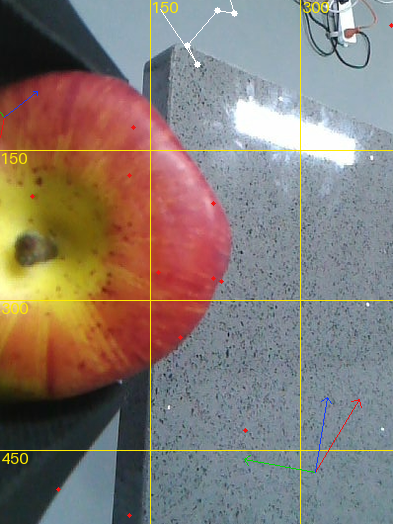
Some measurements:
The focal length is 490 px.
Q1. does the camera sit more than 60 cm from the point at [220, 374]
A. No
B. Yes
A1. A

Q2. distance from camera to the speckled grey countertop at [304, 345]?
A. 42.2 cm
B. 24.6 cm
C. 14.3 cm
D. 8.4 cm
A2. A

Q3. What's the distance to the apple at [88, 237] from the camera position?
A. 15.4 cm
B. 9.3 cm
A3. B

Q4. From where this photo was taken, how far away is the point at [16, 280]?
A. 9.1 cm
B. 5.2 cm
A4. A

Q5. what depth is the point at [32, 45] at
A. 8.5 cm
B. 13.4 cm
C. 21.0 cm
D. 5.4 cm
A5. A

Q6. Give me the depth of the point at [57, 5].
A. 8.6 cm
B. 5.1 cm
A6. A

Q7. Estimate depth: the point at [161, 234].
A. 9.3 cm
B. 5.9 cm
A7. A

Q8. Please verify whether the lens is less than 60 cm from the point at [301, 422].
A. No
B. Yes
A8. B

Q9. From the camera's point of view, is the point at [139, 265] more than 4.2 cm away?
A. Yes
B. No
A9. A

